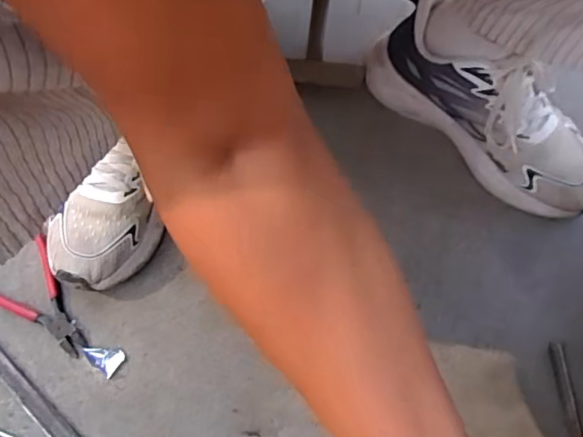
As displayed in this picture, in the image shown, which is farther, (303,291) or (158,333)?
(158,333)

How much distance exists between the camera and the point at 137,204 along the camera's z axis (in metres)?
0.47

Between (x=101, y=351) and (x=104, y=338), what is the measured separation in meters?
0.01

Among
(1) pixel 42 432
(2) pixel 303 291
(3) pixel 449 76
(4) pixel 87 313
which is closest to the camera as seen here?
(2) pixel 303 291

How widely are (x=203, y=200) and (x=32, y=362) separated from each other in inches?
12.25

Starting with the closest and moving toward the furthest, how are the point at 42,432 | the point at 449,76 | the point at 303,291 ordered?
the point at 303,291, the point at 42,432, the point at 449,76

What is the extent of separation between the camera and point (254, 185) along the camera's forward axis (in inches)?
9.44

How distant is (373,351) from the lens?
26.1cm

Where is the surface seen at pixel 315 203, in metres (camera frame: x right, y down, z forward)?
(0.009, -0.006, 0.252)

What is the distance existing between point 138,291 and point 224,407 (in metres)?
0.13

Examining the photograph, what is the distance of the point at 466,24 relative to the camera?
51.9 centimetres

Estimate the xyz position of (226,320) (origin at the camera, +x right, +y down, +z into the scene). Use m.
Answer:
(-0.061, 0.093, 0.486)

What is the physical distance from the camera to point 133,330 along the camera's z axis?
47.3cm

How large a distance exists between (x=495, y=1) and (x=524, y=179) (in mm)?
163

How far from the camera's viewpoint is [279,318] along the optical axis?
24.4cm

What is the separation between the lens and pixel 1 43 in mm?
213

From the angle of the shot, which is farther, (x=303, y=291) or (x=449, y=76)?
(x=449, y=76)

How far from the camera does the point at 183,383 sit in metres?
0.46

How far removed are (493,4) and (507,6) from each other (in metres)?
0.01

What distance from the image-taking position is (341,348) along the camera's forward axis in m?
0.26

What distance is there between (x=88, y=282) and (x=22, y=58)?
26.0cm

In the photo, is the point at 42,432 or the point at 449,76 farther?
the point at 449,76

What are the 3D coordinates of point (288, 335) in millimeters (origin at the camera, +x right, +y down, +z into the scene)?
(-2, 54, 247)
